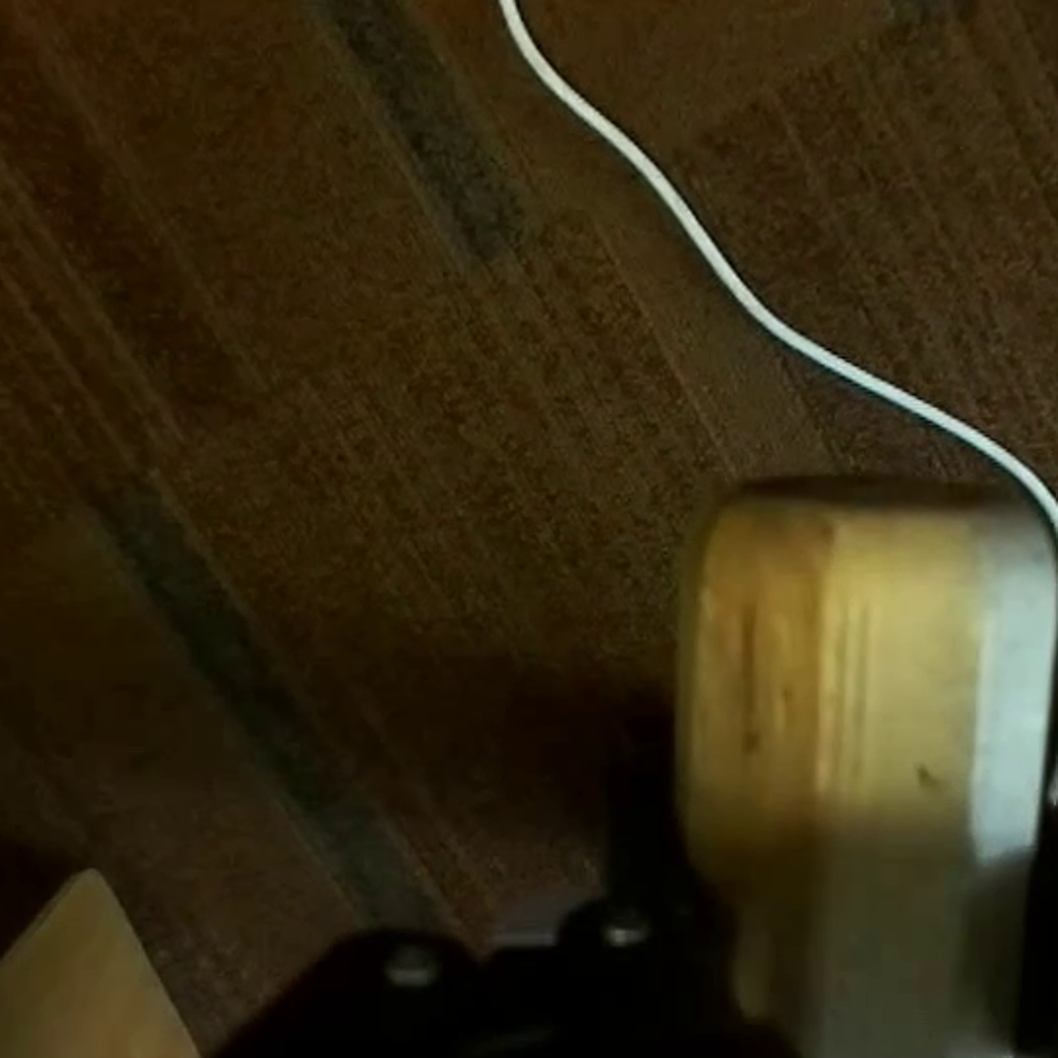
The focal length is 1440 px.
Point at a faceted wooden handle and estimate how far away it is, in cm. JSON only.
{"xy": [861, 676], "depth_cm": 13.6}
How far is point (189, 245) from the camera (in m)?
0.94
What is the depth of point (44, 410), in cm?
95.3
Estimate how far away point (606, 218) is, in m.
0.95
